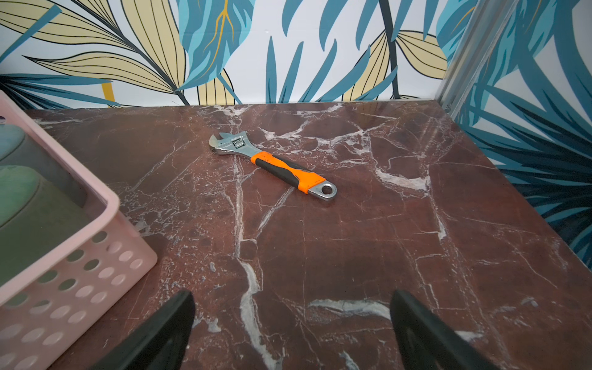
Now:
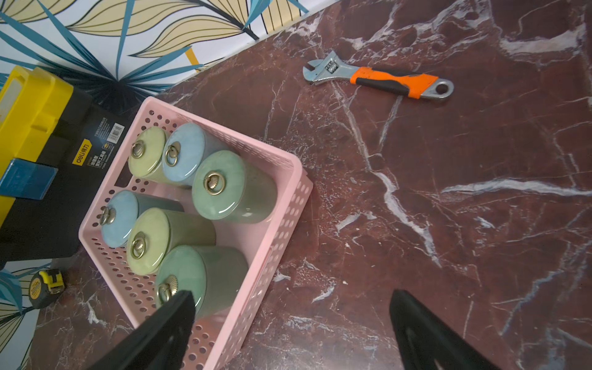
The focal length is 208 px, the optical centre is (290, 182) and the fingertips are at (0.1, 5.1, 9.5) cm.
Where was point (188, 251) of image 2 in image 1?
out of view
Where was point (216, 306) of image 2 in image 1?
out of view
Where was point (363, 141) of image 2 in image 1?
[242, 221]
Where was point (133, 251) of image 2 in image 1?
out of view
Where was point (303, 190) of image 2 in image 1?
[128, 260]
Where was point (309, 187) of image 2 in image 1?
[144, 260]
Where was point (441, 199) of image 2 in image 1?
[306, 316]
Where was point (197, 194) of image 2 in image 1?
out of view
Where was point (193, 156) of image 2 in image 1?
out of view
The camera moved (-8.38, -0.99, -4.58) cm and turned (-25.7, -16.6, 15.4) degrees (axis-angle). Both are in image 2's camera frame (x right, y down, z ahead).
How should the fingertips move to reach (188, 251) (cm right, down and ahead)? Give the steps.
Same point in image 1: out of view, so can't triangulate
Depth by eye ≈ 24.4 cm
Right of the camera ≈ -12.0 cm
Down from the camera ≈ 7.6 cm
From the fingertips = (right, down, depth) - fingertips = (-12.0, 7.6, 24.4) - (0.1, 5.1, 9.5) = (-12.1, 2.5, 14.9) cm
Between the fingers? no
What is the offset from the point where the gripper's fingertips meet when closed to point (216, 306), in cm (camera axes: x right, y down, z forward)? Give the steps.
Same point in image 1: out of view, so can't triangulate
Depth by eye ≈ 23.5 cm
Right of the camera ≈ -8.3 cm
Down from the camera ≈ 13.1 cm
From the fingertips = (right, down, depth) - fingertips = (-8.3, 13.1, 23.5) - (0.1, 5.1, 9.5) = (-8.4, 8.0, 14.0) cm
Between the fingers? no
